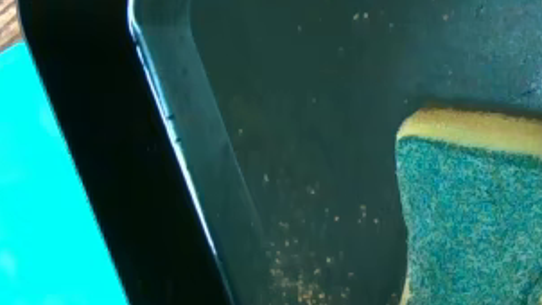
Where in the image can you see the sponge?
(494, 296)
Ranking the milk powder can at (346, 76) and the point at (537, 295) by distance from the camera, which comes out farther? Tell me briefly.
I can't find the milk powder can in this picture.
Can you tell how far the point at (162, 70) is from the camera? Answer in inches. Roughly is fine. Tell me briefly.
The point at (162, 70) is at a depth of 9 inches.
